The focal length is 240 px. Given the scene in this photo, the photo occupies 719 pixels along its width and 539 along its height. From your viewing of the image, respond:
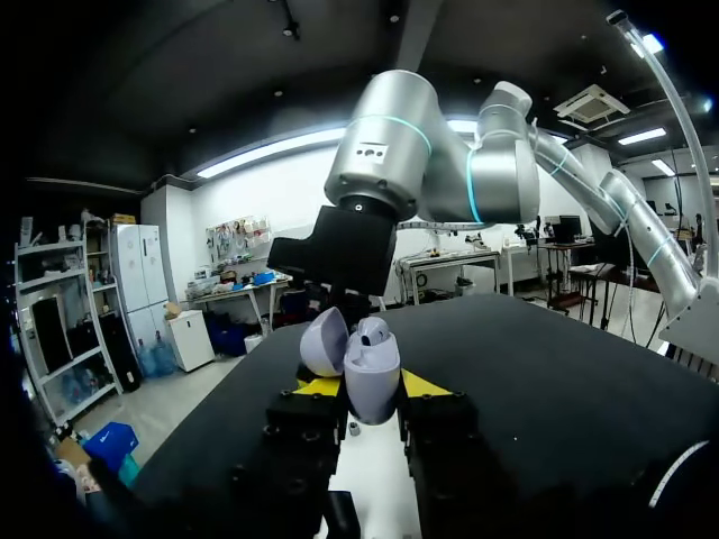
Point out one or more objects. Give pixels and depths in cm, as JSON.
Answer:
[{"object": "open-lidded lavender earbud case", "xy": [372, 362], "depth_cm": 9.5}]

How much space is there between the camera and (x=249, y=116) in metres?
2.256

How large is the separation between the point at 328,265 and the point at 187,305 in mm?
3623

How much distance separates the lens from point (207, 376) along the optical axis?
1.807m

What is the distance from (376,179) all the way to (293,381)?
0.320 meters

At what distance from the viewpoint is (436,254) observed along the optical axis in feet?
8.383

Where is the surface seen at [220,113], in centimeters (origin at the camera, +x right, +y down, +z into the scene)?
(-201.8, -219.6, 198.1)

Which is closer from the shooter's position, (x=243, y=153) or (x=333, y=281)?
(x=333, y=281)

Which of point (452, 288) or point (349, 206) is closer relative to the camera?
point (349, 206)

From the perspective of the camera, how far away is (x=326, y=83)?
6.790 ft

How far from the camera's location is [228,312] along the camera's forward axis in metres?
2.881

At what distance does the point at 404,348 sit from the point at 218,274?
3.487 metres

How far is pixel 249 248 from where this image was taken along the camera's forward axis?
9.847 feet

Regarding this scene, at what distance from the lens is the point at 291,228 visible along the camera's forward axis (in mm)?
3023

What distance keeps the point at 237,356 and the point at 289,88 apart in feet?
10.814

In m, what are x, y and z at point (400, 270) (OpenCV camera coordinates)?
(0.282, -0.148, 2.736)

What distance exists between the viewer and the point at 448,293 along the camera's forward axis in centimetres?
291.5

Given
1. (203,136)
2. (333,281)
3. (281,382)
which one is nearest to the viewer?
(333,281)
